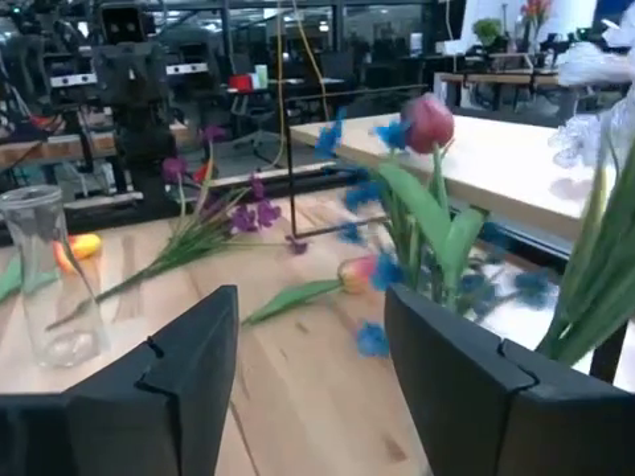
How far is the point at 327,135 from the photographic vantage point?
44.6 centimetres

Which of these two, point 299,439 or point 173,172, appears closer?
point 299,439

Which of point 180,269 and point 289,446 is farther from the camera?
point 180,269

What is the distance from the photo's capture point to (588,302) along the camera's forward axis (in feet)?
0.66

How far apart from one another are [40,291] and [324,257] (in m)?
0.30

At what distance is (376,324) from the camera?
1.257ft

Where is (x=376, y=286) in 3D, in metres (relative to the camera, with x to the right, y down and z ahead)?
(0.054, 0.045, 0.414)

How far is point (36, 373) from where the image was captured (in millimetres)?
331

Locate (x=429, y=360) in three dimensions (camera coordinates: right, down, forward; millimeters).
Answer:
(21, 23, 85)

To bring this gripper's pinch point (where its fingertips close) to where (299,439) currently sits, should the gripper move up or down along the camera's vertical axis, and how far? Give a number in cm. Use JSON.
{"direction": "down", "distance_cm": 11.1}

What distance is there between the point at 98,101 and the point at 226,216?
8.10 inches

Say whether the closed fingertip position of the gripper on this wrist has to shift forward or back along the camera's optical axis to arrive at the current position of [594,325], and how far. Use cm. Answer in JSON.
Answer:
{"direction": "forward", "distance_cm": 8.9}

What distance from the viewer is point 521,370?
0.07 meters

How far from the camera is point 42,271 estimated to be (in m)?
0.31

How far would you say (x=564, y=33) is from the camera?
129.52 inches

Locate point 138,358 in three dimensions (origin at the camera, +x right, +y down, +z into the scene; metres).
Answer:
(-0.029, 0.019, 0.067)

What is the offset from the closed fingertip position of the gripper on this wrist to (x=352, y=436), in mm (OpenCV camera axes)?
(20, 109, 167)

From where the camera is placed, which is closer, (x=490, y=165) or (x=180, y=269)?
(x=490, y=165)

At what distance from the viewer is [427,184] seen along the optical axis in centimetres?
30.8

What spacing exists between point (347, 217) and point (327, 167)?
216mm

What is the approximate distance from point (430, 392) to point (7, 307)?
485 mm

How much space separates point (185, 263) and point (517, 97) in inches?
147.00

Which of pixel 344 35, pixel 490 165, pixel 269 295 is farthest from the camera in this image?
pixel 344 35

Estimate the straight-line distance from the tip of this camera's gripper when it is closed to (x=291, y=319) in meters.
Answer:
0.30

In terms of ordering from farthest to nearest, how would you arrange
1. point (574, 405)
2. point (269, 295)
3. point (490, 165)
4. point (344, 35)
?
point (344, 35) > point (269, 295) > point (490, 165) > point (574, 405)

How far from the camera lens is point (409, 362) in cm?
9.4

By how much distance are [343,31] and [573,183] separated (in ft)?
15.52
